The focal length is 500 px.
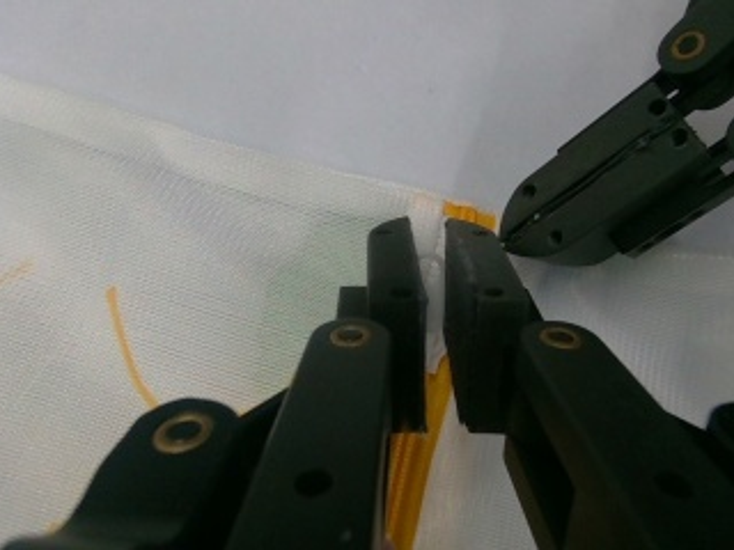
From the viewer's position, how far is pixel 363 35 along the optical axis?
145mm

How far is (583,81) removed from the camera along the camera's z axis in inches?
5.33

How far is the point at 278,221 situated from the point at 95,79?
0.07 metres

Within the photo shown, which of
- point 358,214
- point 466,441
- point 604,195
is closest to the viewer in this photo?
point 604,195

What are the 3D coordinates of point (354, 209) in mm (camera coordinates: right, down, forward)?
(-3, -16, 125)

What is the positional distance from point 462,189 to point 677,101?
54 millimetres

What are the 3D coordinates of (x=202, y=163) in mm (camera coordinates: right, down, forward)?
(-42, -29, 130)

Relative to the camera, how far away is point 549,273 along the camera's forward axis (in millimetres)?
106

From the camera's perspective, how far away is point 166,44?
14.3cm

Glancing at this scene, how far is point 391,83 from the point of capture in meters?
0.14

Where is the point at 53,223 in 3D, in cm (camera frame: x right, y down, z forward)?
(-7.6, -1.3, 12.4)

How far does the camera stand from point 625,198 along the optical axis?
0.08m

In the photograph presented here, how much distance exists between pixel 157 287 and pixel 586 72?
12.7 centimetres

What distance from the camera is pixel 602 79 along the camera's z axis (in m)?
0.14

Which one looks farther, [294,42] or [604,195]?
[294,42]

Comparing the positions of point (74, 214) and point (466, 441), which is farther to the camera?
point (74, 214)

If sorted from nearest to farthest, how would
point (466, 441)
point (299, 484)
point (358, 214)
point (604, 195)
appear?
point (299, 484) < point (604, 195) < point (466, 441) < point (358, 214)

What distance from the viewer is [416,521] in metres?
0.10

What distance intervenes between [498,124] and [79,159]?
0.361ft

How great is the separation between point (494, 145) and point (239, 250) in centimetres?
7.1

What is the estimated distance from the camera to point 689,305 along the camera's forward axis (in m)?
0.11
